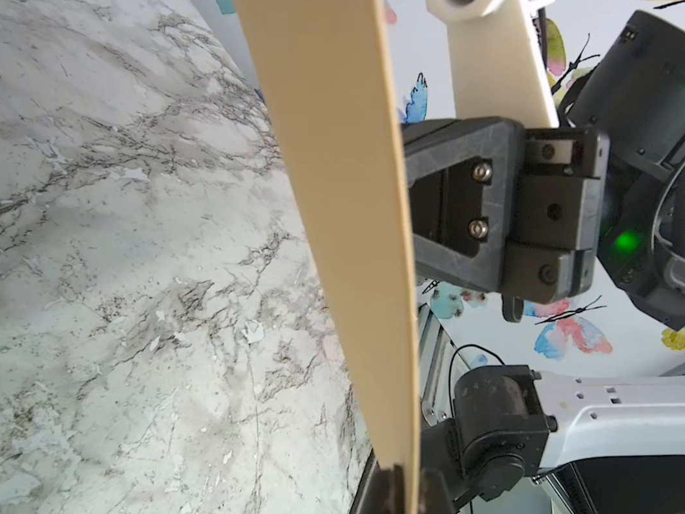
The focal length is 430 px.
**Question:** The spot at pixel <150, 113> closer than the spot at pixel <533, 299>? Return a boolean.
**Answer:** false

**Question:** Can you tell how far the spot at pixel <552, 134> is from the camera, in centimetres?
**Answer:** 14.8 cm

**Question:** Which one is closer up, the spot at pixel <104, 46> or the spot at pixel <298, 478>?
**Answer:** the spot at pixel <298, 478>

**Question:** How far back from the lens is the spot at pixel <147, 385>, in centimetres?
**Answer:** 29.9 cm

